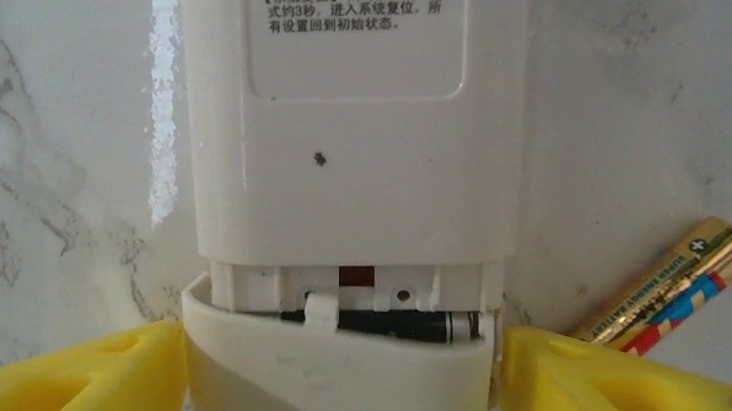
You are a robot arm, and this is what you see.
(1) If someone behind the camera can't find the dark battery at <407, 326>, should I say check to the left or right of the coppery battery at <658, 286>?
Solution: left
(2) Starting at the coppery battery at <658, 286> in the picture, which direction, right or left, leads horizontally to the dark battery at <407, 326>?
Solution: left
